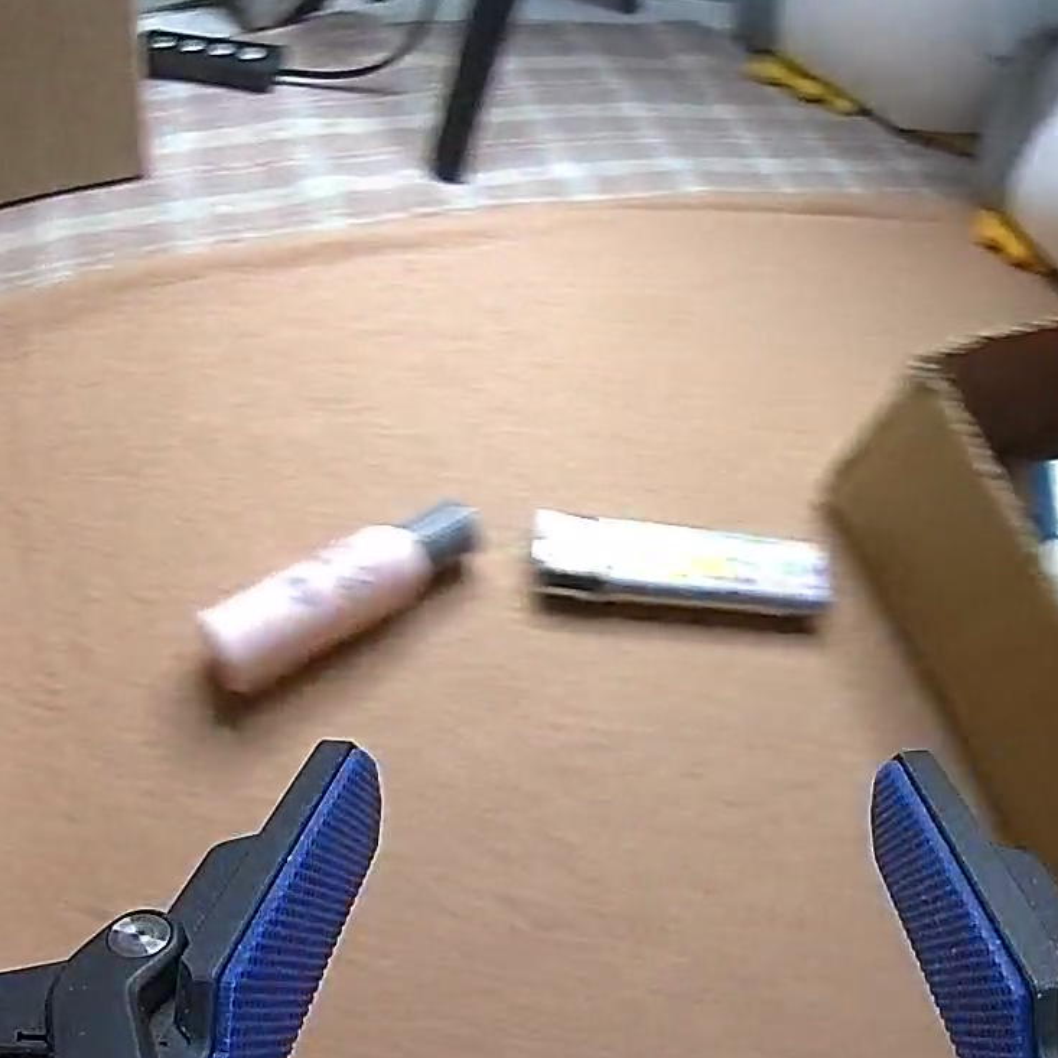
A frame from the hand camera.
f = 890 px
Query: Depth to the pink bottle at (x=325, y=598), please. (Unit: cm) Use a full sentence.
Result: The pink bottle at (x=325, y=598) has a depth from the camera of 19.7 centimetres.
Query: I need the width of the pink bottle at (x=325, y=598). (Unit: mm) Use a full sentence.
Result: The pink bottle at (x=325, y=598) is roughly 24 millimetres across.
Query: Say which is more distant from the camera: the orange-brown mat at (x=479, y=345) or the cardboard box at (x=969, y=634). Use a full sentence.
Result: Looking at the orange-brown mat at (x=479, y=345) and the cardboard box at (x=969, y=634), the one further back is the orange-brown mat.
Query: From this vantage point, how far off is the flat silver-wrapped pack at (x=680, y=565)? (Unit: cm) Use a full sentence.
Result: Along the camera's viewing axis, the flat silver-wrapped pack at (x=680, y=565) is 23.7 centimetres out.
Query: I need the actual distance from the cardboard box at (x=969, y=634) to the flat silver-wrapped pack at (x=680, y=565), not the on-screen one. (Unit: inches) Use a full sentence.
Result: A straight line from the cardboard box at (x=969, y=634) to the flat silver-wrapped pack at (x=680, y=565) would be 3.2 inches long.
